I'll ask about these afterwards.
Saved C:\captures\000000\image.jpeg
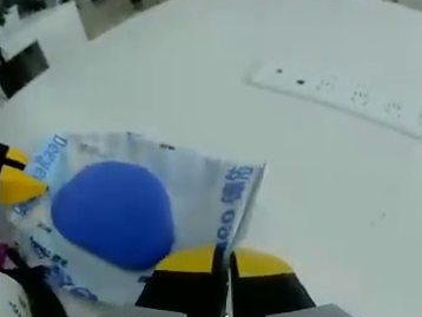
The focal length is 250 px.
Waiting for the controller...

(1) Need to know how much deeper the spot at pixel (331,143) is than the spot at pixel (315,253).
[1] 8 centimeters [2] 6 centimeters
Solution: [2] 6 centimeters
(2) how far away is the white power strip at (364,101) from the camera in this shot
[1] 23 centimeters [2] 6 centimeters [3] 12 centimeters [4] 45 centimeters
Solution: [1] 23 centimeters
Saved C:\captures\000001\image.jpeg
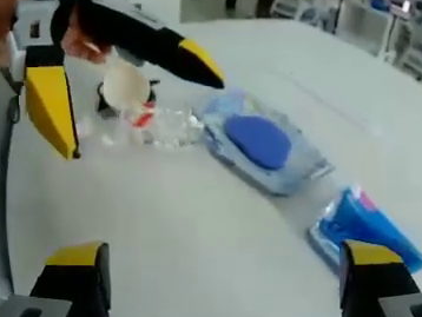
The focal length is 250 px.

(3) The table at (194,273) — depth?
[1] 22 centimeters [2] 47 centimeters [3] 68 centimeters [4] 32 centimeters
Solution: [1] 22 centimeters
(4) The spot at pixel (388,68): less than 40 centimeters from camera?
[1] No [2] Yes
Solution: [1] No
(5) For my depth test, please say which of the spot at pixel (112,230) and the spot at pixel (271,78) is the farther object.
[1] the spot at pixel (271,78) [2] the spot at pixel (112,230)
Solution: [1] the spot at pixel (271,78)
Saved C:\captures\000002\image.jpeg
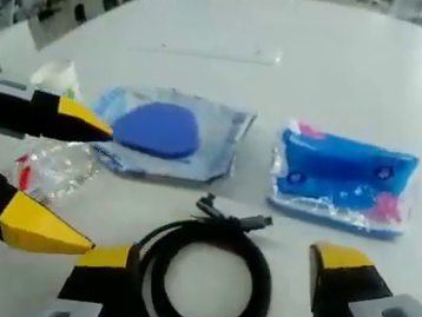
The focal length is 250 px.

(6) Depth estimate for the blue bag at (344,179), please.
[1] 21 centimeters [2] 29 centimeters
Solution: [1] 21 centimeters
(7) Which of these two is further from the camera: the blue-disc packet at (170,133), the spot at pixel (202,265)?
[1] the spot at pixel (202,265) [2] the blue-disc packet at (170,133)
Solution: [2] the blue-disc packet at (170,133)
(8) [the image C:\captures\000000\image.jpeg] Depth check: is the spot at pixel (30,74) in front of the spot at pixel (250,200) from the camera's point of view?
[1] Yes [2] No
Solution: [2] No
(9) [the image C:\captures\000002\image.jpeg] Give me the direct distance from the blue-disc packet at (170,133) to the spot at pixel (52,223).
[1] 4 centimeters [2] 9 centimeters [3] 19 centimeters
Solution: [3] 19 centimeters
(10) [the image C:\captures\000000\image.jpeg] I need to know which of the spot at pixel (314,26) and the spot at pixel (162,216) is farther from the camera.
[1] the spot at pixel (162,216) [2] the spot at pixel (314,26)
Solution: [2] the spot at pixel (314,26)
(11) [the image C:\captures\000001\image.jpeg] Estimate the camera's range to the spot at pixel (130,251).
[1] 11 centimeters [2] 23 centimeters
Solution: [2] 23 centimeters
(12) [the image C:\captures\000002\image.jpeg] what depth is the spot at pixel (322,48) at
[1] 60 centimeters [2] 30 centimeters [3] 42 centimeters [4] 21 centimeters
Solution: [3] 42 centimeters
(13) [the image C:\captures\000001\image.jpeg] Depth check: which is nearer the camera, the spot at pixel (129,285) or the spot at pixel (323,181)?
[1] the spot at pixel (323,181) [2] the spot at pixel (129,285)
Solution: [2] the spot at pixel (129,285)
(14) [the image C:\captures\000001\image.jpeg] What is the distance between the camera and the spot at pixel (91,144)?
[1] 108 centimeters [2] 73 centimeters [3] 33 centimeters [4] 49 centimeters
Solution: [3] 33 centimeters
